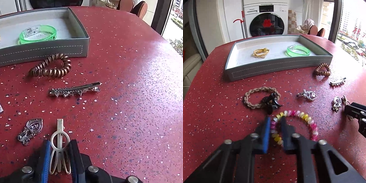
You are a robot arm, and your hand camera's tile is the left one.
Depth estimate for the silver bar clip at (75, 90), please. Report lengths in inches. About 6.5 inches
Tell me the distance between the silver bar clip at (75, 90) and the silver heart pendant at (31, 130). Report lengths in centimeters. About 7.1 centimeters
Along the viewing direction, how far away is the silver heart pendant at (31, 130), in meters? About 0.123 meters
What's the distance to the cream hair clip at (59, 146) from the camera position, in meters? About 0.117 meters
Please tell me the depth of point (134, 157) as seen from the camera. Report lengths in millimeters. About 129 millimeters
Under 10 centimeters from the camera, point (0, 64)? No
